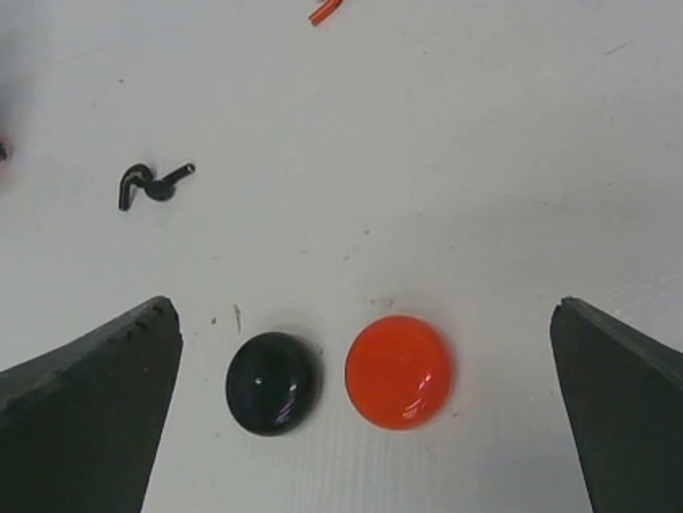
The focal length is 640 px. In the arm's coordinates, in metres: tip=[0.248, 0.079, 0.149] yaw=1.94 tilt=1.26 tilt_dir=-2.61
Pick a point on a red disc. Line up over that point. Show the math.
Red disc: at (397, 363)
Going straight down, the gripper lands at: (517, 377)
Offset right in the picture ~ -0.046 m
Offset up in the picture ~ 0.006 m
Picture right, in the arm's axes = (cos(yaw), sin(yaw)) = (cos(1.94), sin(1.94)) = (-0.361, 0.933)
Picture up, in the arm's axes = (-sin(yaw), cos(yaw)) = (-0.933, -0.361)
Move = offset right * picture right + offset up * picture up = -0.046 * (-0.361, 0.933) + 0.006 * (-0.933, -0.361) = (0.011, -0.045) m
Goal = tip + move = (0.248, 0.079) + (0.011, -0.045) = (0.259, 0.034) m
Length of the move = sqrt(0.011**2 + (-0.045)**2) = 0.046 m
Lined up already (within 0.02 m)? 0.046 >= 0.02, so no
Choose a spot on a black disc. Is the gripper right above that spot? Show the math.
Black disc: at (275, 372)
Going straight down, the gripper lands at: (517, 377)
Offset right in the picture ~ -0.108 m
Offset up in the picture ~ 0.006 m
Picture right, in the arm's axes = (cos(yaw), sin(yaw)) = (cos(1.94), sin(1.94)) = (-0.361, 0.933)
Picture up, in the arm's axes = (-sin(yaw), cos(yaw)) = (-0.933, -0.361)
Move = offset right * picture right + offset up * picture up = -0.108 * (-0.361, 0.933) + 0.006 * (-0.933, -0.361) = (0.033, -0.103) m
Goal = tip + move = (0.248, 0.079) + (0.033, -0.103) = (0.281, -0.024) m
Length of the move = sqrt(0.033**2 + (-0.103)**2) = 0.108 m
Lined up (within 0.02 m)? 0.108 >= 0.02, so no
